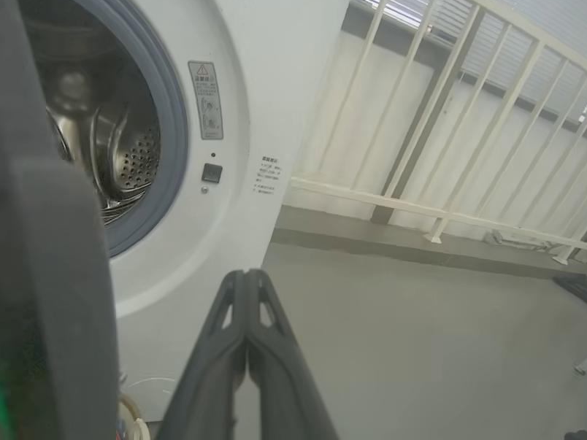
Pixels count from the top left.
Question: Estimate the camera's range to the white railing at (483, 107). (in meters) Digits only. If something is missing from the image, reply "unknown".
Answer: 1.39

